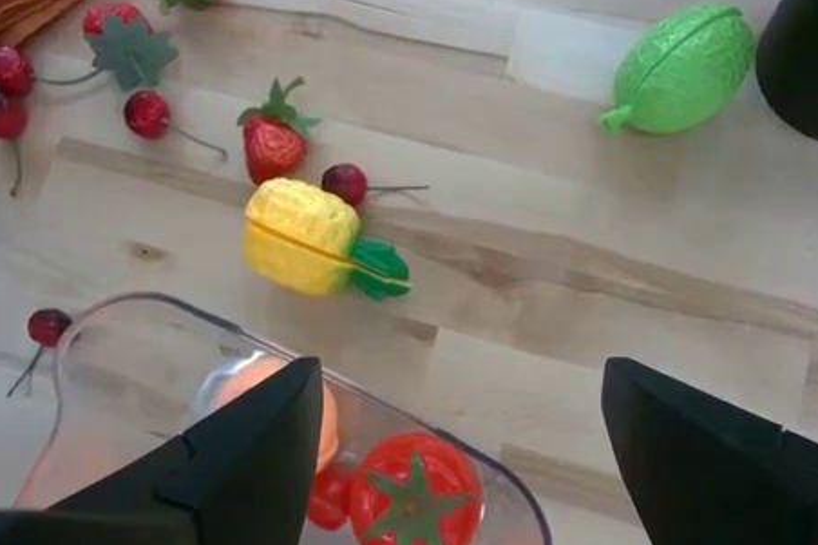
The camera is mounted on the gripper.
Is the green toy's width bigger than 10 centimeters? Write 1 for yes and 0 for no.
0
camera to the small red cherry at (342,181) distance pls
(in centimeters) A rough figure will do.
28 centimeters
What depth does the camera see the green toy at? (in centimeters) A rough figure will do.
25 centimeters
